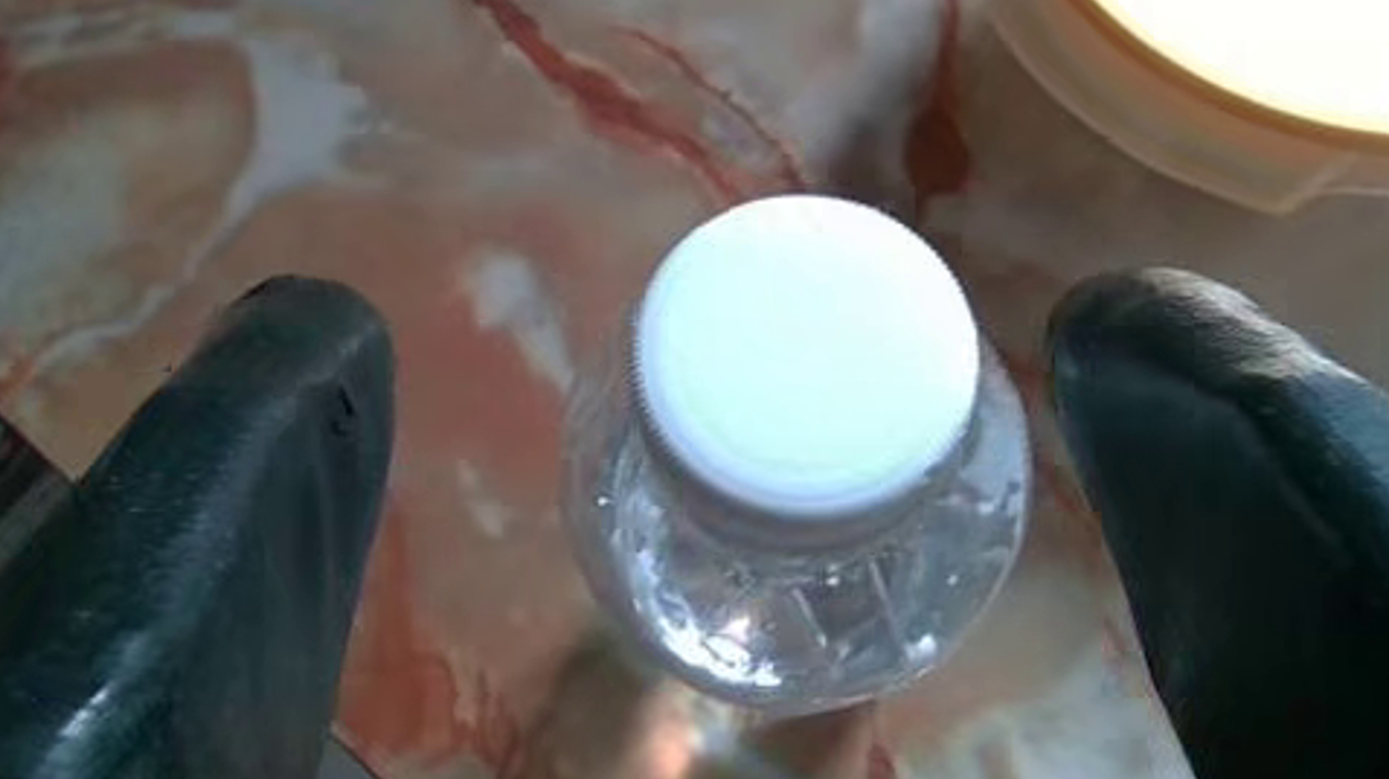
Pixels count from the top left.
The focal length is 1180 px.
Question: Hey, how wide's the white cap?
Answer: 29 millimeters

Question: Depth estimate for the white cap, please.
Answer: 95 millimeters

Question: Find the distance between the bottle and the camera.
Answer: 91 millimeters

